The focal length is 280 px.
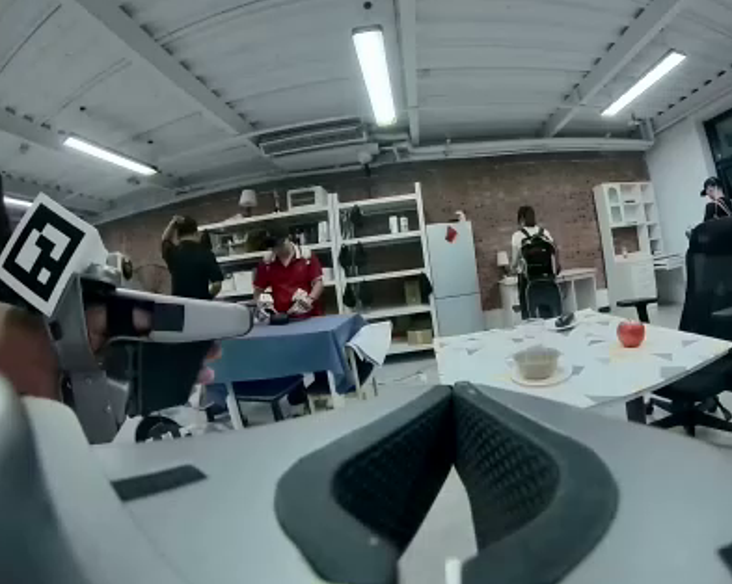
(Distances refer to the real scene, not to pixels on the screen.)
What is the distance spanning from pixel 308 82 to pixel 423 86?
1163 mm

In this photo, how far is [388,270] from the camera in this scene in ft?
11.786

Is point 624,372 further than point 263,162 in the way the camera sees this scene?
No

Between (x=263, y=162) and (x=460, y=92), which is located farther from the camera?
(x=263, y=162)

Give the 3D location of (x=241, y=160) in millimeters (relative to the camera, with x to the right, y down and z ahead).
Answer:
(-1911, -1822, 3916)

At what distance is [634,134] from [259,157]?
5.879m

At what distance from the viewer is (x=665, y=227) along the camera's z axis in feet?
8.629

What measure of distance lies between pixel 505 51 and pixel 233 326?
2911 mm

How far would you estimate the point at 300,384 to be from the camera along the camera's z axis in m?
1.965

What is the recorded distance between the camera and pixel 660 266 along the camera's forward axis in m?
2.354

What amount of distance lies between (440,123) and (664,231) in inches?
153.22

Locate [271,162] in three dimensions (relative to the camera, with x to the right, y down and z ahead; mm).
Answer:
(-1436, -1782, 3876)

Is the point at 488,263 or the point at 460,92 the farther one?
the point at 488,263

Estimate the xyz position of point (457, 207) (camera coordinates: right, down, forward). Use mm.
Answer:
(1195, -1139, 3526)

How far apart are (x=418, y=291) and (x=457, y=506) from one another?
2342 millimetres

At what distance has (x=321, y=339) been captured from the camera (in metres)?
1.548

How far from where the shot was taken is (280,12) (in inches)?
58.54

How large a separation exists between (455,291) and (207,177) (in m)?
4.106

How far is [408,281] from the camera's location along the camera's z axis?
335.1cm

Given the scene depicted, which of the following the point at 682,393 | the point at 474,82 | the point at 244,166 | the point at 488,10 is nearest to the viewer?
the point at 682,393

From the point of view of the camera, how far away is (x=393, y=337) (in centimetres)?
351.9

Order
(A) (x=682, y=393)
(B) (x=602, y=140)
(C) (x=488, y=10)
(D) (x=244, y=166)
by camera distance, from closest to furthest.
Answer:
(A) (x=682, y=393) < (C) (x=488, y=10) < (B) (x=602, y=140) < (D) (x=244, y=166)

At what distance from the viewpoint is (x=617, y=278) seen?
280.4 centimetres
